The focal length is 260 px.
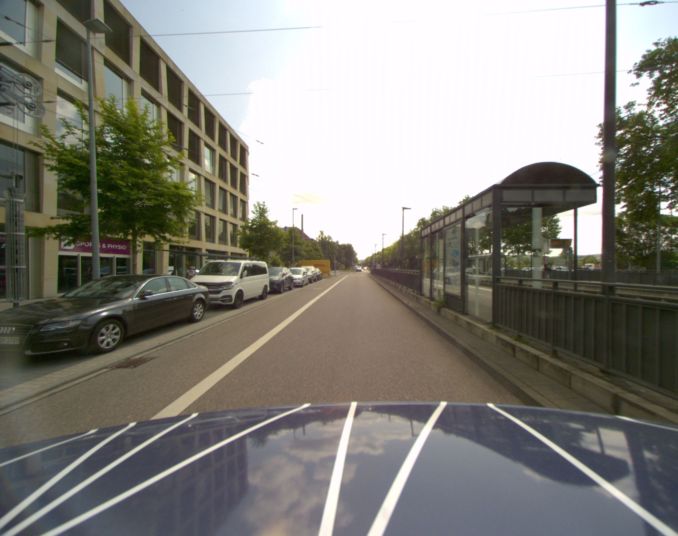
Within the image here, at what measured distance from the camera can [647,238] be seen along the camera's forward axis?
3361 cm

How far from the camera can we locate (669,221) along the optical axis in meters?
30.6

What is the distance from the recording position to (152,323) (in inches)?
250

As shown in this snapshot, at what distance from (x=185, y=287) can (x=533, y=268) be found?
8468 millimetres

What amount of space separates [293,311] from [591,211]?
30.1ft

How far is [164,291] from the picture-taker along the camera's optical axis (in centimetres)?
681

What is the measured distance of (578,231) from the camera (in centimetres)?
442

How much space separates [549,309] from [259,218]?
2500 cm

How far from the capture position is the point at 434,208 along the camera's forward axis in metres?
69.9

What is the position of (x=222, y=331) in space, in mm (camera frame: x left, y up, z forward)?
(3211, -1780, 7575)

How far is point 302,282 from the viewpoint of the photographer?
21.7 meters

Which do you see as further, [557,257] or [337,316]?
[557,257]

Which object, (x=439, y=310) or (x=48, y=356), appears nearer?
(x=48, y=356)

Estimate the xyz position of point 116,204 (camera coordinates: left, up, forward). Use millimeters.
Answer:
(7867, 2253, 9924)

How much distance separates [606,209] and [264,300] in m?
12.9

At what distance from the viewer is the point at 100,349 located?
512 cm

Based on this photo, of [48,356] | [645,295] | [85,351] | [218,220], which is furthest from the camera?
[218,220]

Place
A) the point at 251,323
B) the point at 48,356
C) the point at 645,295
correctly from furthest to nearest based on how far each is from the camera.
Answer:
the point at 645,295
the point at 251,323
the point at 48,356

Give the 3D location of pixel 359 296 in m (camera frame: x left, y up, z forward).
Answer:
(-1.22, -1.60, 14.94)

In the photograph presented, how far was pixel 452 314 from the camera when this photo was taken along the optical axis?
6685 mm

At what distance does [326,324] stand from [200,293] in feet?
13.0

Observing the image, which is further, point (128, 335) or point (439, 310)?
point (439, 310)

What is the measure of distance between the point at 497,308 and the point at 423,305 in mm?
4831
